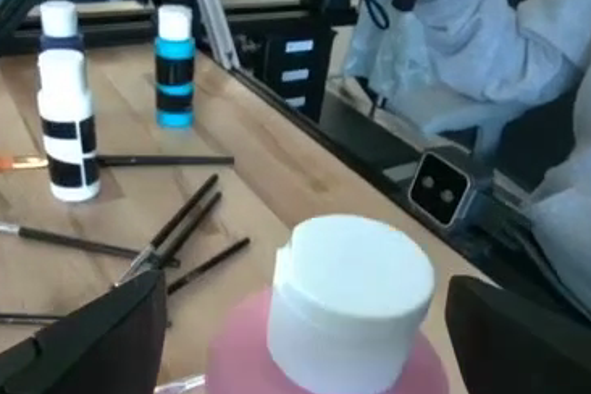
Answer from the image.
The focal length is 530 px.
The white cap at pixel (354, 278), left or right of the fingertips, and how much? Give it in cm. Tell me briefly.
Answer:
0.5 cm right.
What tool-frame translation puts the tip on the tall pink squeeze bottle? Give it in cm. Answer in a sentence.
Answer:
That's 0.1 cm right, 0.1 cm down and 2.2 cm back.
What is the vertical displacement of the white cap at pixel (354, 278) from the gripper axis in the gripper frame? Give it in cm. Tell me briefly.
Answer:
Should be 1.6 cm up.
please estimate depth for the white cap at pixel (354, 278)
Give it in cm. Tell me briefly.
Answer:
Somewhere near 8.7 cm.
